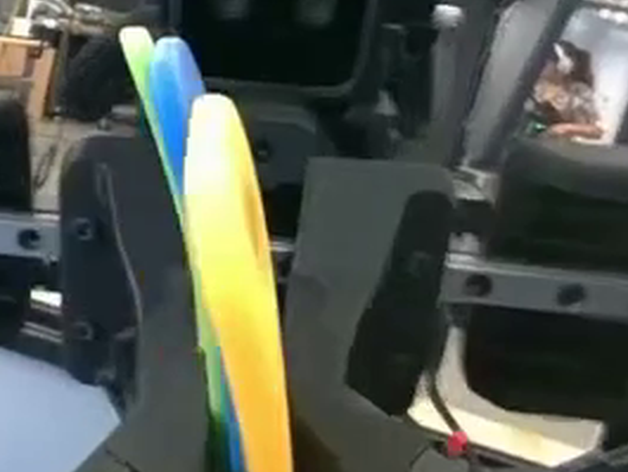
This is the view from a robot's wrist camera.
Looking through the camera, the stacked handles at x=233, y=418 is about 78 millimetres away.
The distance from the camera to pixel x=496, y=290 is 178 millimetres.
In this image, the depth of pixel x=5, y=183 is roughly 167 millimetres.
From pixel x=496, y=290 to the stacked handles at x=233, y=418 it is 111 millimetres.
Between pixel x=5, y=183 and pixel x=302, y=307, the distance is 76 millimetres.
A string stretched from pixel x=413, y=271 to pixel x=271, y=444 would measure 84 millimetres.
